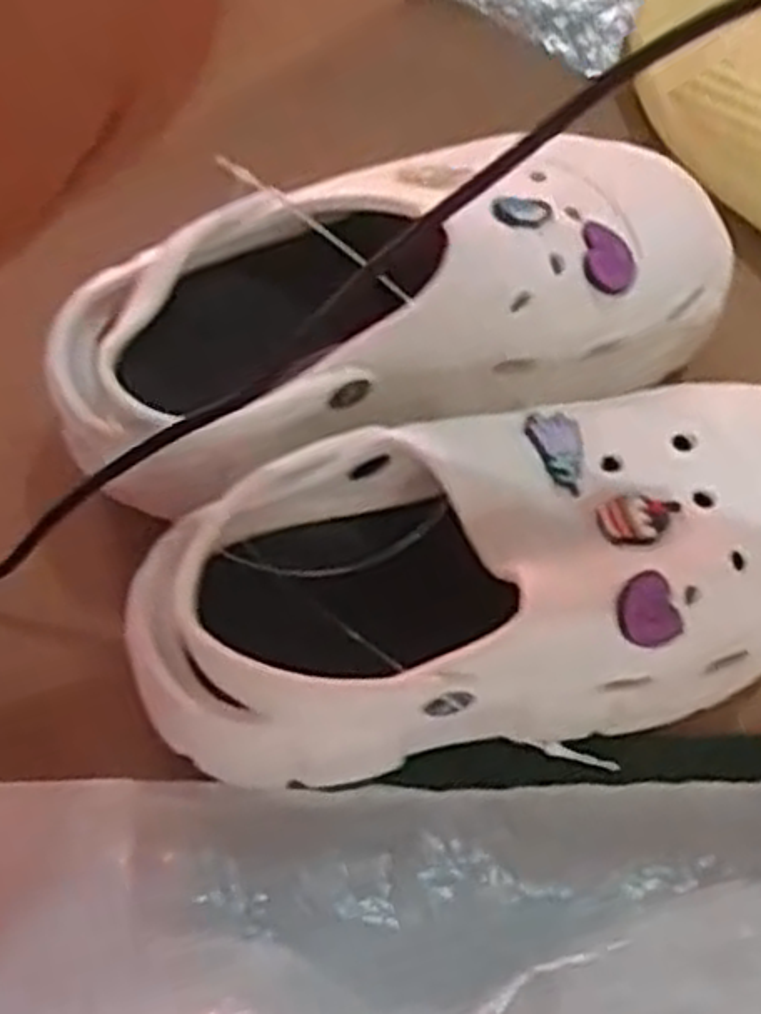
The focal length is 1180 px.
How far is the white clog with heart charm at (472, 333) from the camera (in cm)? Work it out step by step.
Edge pixels: (55, 402), (721, 215)
Physical size: about 23.7 cm
Size in pixels = sqrt((721 - 55)^2 + (402 - 215)^2) = 692 px
Depth = focal length * physical size / size in pixels = 1180 * 23.7 / 692 = 40.4 cm
